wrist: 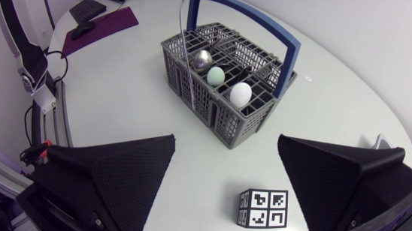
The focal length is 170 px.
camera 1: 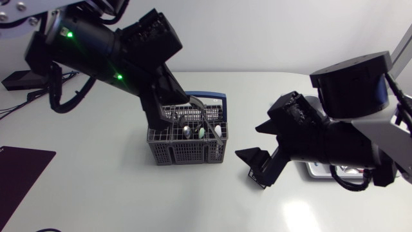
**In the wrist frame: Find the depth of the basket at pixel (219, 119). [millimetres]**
272 mm.

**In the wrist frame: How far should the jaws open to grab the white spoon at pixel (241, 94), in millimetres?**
32 mm.

